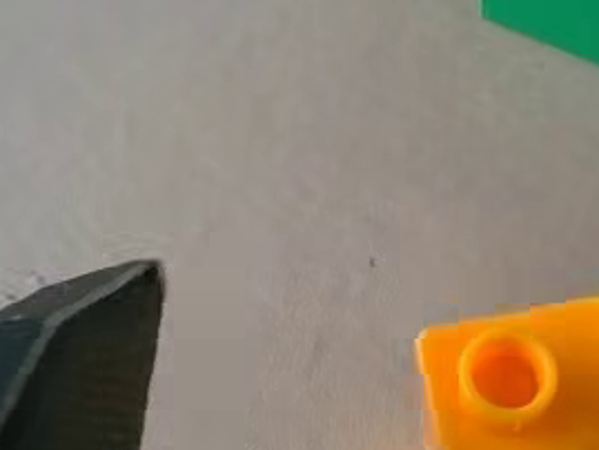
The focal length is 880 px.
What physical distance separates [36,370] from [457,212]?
0.077m

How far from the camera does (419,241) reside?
131mm

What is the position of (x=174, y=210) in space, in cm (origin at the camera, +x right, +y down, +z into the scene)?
(-1.9, -0.2, 14.1)

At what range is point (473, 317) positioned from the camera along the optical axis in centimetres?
12.5

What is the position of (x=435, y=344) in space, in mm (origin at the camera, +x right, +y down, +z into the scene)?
(15, 13, 94)

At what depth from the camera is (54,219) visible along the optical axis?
0.143 meters

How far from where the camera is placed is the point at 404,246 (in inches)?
5.16

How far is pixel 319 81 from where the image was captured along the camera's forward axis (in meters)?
0.148

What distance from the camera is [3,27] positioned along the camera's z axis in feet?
0.537

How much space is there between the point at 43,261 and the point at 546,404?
84mm

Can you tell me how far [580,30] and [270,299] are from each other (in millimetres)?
65

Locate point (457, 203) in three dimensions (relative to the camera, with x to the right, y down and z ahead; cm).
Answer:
(2.4, -0.3, 13.3)

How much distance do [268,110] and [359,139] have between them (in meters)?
0.017

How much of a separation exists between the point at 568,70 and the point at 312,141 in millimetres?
44

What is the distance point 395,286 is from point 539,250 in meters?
0.022

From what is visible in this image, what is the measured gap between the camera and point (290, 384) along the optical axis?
12.4cm

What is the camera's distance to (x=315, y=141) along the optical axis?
0.142 metres

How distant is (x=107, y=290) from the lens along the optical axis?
86 millimetres
